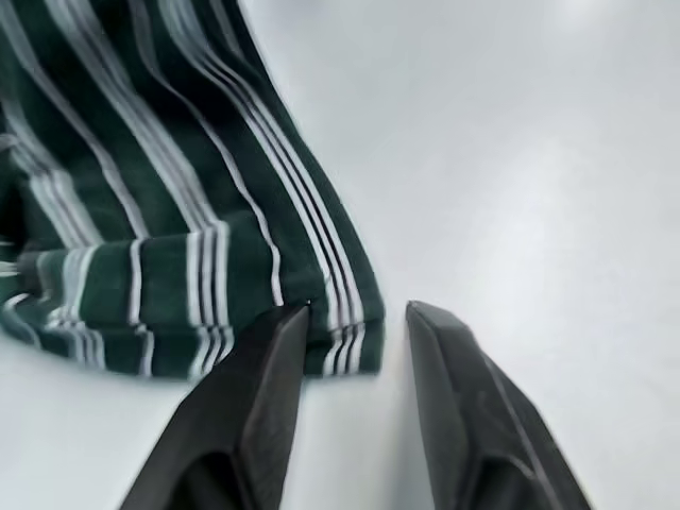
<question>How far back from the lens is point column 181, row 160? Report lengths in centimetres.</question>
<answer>around 12.0 cm</answer>
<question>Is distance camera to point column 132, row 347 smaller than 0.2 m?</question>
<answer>yes</answer>
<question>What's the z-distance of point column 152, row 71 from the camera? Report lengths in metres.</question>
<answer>around 0.126 m</answer>
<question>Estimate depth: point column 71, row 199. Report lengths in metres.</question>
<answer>around 0.124 m</answer>
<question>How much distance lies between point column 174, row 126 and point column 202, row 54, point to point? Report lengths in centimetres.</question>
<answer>around 3.2 cm</answer>
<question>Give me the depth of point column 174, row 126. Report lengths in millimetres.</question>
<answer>around 122 mm</answer>
